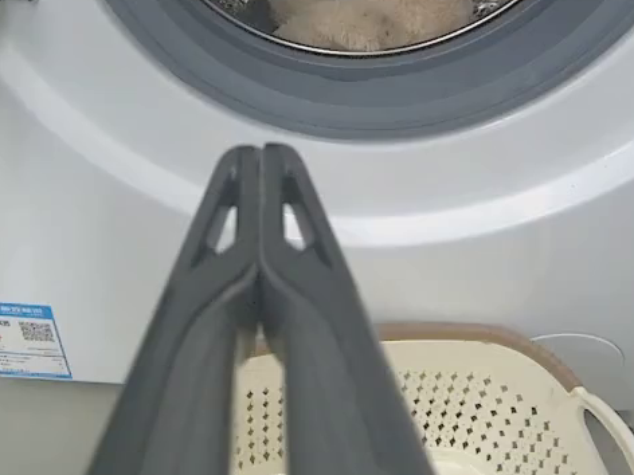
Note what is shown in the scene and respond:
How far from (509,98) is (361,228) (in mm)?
137

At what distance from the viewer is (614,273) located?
493 mm

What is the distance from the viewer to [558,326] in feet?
1.769

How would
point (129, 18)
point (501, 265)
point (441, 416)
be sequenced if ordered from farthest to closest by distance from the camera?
point (441, 416), point (501, 265), point (129, 18)

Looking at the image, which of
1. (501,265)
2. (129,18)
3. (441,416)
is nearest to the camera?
(129,18)

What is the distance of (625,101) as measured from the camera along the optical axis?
0.406m

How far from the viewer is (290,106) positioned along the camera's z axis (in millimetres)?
412

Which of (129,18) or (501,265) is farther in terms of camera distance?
(501,265)

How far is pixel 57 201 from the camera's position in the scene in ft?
1.458

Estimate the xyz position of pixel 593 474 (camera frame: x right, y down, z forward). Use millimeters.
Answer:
(187, 161, 494)

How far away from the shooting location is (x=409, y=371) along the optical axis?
0.553 meters

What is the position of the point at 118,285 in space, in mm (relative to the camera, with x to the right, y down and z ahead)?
(-154, 36, 509)

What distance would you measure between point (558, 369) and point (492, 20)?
260 millimetres

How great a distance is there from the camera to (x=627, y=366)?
581 millimetres

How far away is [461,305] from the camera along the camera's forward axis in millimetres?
518

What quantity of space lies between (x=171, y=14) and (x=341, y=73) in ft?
0.444

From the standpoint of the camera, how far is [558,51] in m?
0.381

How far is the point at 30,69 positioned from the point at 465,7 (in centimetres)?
33.0

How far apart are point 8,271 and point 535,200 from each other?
0.387m

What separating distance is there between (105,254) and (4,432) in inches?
9.32

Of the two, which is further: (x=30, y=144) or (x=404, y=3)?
(x=404, y=3)

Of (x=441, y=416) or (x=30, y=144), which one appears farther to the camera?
(x=441, y=416)

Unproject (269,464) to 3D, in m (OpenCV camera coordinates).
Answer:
(-0.043, 0.184, 0.574)
